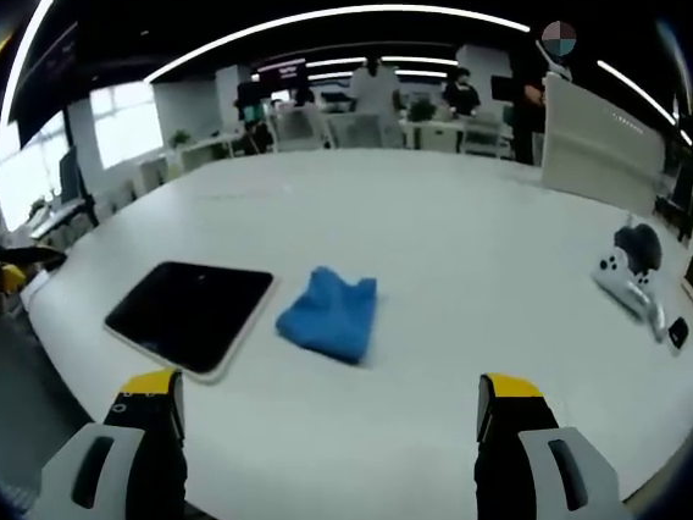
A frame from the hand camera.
Q1. How much jaw opening does the crumpled blue cleaning cloth require?
A) 8.2 cm
B) 14.3 cm
C) 4.7 cm
D) 2.7 cm
A1. A)

Q2. How far apart are the crumpled blue cleaning cloth at (330, 313) and the white table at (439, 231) in real space, point to point?
A) 25.4 cm
B) 12.9 cm
C) 49.9 cm
A2. A)

Q3. Could you figure out which of the crumpled blue cleaning cloth and the white table is farther away?
A) the white table
B) the crumpled blue cleaning cloth
A3. A)

